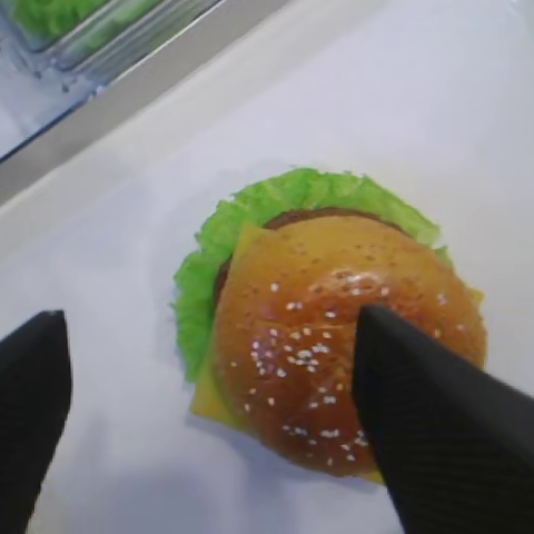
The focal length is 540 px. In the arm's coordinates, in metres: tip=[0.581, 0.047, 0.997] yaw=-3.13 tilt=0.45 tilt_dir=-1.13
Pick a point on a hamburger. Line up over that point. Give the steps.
Hamburger: at (306, 247)
Where the gripper would land: (244, 330)
Offset right in the image: about 0.021 m
Offset up in the image: about 0.028 m
Image right, in the arm's axes = (cos(yaw), sin(yaw)) = (cos(-3.13), sin(-3.13)) = (-1.000, -0.012)
Image up, in the arm's axes = (-sin(yaw), cos(yaw)) = (0.012, -1.000)
Move = offset right * image right + offset up * image up = 0.021 * (-1.000, -0.012) + 0.028 * (0.012, -1.000) = (-0.021, -0.028) m
Target = tip + move = (0.581, 0.047) + (-0.021, -0.028) = (0.560, 0.019) m
Length of the move = sqrt((-0.021)^2 + (-0.028)^2) = 0.035 m
Lined up already (within 0.02 m)? 0.035 >= 0.02, so no
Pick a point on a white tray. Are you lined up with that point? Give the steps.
White tray: at (429, 97)
Where the gripper would land: (244, 330)
Offset right in the image: about 0.075 m
Offset up in the image: about 0.095 m
Image right, in the arm's axes = (cos(yaw), sin(yaw)) = (cos(-3.13), sin(-3.13)) = (-1.000, -0.012)
Image up, in the arm's axes = (-sin(yaw), cos(yaw)) = (0.012, -1.000)
Move = offset right * image right + offset up * image up = 0.075 * (-1.000, -0.012) + 0.095 * (0.012, -1.000) = (-0.074, -0.096) m
Target = tip + move = (0.581, 0.047) + (-0.074, -0.096) = (0.507, -0.049) m
Length of the move = sqrt((-0.074)^2 + (-0.096)^2) = 0.121 m
Lined up (within 0.02 m)? 0.121 >= 0.02, so no
